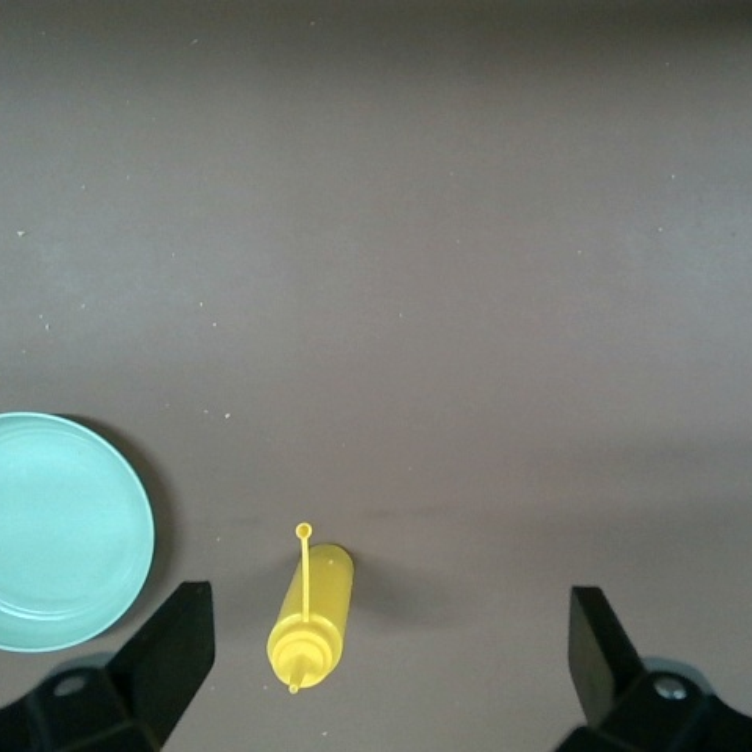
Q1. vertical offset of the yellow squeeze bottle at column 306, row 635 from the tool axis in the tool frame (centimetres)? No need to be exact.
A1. down: 12

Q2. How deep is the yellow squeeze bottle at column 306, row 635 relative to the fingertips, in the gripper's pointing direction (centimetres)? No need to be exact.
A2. 20

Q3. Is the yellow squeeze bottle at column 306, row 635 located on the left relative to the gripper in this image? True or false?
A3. true

